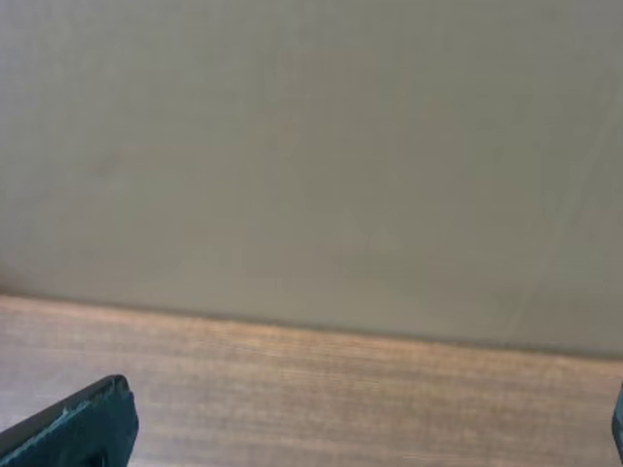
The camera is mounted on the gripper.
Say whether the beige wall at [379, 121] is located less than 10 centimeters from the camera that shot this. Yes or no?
no
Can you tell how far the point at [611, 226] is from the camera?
about 24.3 centimeters
